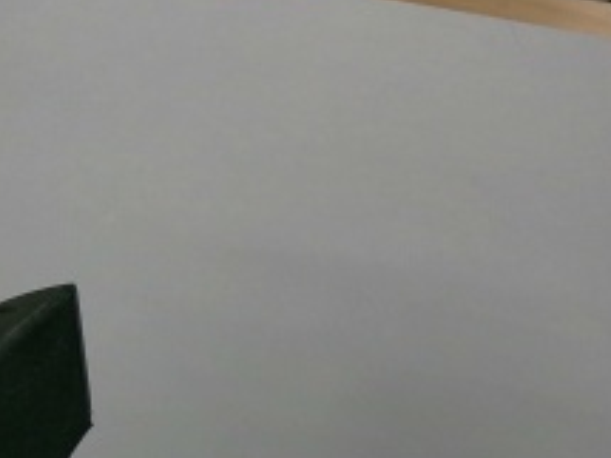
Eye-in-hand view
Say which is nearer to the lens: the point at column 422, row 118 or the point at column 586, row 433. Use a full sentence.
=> Checking the point at column 422, row 118 against the point at column 586, row 433, the one with less depth is the point at column 586, row 433.
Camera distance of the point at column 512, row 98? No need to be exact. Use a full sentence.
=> The z-distance from the camera to the point at column 512, row 98 is 30cm.
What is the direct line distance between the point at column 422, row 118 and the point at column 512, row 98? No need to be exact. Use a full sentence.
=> The vector from the point at column 422, row 118 to the point at column 512, row 98 has a length of 5cm.
